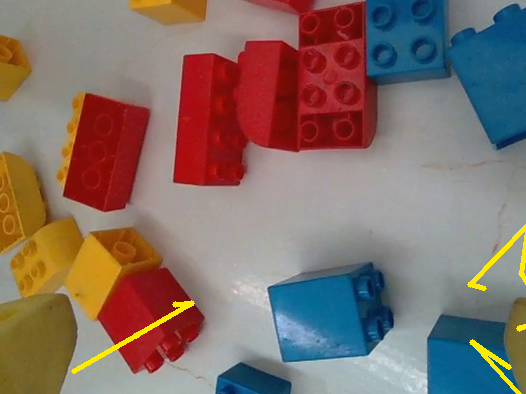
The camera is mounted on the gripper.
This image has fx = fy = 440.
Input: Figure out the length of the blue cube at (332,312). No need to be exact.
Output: 5 cm
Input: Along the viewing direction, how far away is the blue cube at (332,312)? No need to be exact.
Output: 17 cm
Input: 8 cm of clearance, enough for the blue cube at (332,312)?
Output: yes
